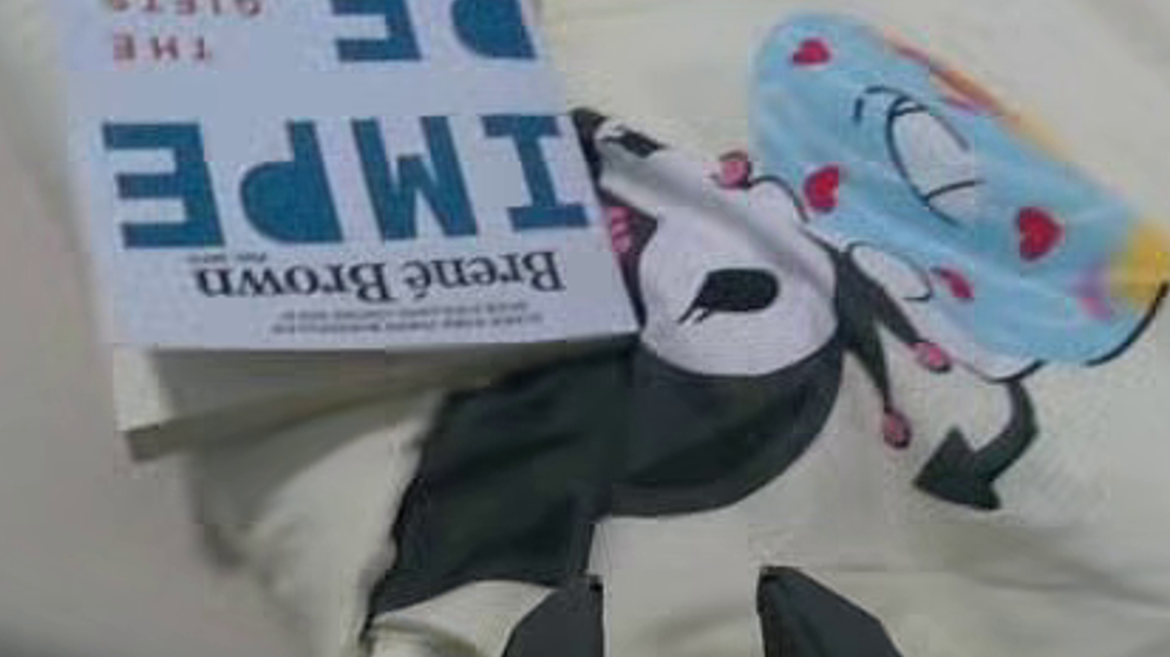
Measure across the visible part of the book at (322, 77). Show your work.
Real size ≈ 14.0 cm
Opposite edges: (68, 132), (536, 31)
Size in the image = sqrt((536 - 68)^2 + (132 - 31)^2) = 479 px
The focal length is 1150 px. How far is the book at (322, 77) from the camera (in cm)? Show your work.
Distance = focal length * real size / size in the image = 1150 * 14.0 / 479 = 33.6 cm
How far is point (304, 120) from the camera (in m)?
0.315
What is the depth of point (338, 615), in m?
0.293
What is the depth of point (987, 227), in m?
0.328
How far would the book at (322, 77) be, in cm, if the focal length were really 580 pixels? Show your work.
Distance = focal length * real size / size in the image = 580 * 14.0 / 479 = 17.0 cm
